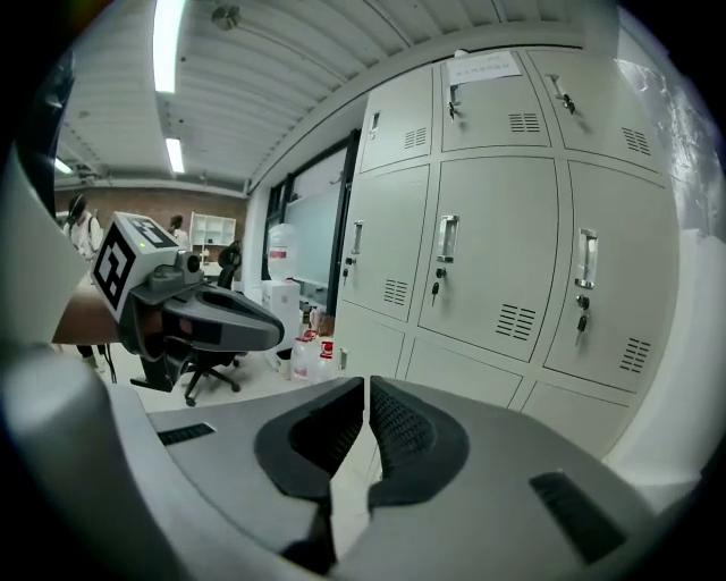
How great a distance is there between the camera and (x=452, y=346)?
0.369 m

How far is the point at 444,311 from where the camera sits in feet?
1.251

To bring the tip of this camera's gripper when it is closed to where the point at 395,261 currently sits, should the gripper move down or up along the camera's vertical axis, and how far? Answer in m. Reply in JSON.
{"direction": "up", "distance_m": 0.139}

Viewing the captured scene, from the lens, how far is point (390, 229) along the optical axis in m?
0.472

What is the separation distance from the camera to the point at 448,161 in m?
0.345

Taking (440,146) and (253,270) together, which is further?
(253,270)

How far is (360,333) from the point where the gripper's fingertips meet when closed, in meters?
0.472

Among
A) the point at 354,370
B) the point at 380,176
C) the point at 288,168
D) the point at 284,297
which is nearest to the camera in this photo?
the point at 380,176

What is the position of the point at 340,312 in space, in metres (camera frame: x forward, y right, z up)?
(0.632, -0.092, -0.075)

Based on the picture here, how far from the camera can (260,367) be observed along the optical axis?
1.557 metres

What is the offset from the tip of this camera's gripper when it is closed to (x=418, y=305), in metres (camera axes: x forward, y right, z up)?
(0.321, 0.141, 0.019)

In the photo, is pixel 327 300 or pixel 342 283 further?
pixel 327 300

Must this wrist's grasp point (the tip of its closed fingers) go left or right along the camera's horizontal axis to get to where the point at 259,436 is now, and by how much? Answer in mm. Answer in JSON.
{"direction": "left", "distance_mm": 28}

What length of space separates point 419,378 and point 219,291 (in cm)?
47.3

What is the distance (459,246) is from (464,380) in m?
0.311

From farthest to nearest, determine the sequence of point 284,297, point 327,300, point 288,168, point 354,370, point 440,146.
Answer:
1. point 288,168
2. point 327,300
3. point 284,297
4. point 354,370
5. point 440,146

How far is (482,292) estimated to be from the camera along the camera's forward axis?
0.322 metres

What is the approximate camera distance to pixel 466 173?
0.320m

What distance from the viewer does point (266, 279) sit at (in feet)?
12.223

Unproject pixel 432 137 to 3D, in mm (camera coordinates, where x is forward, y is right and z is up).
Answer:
(361, 185, 428)

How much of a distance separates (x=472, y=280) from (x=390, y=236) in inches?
9.80

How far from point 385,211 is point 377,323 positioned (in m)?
0.340

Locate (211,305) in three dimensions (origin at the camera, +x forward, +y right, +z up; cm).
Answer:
(12.3, -13.8, -1.2)

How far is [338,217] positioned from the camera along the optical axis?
1.735m

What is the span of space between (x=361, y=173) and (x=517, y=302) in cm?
60.6

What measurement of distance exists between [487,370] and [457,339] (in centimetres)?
9.7
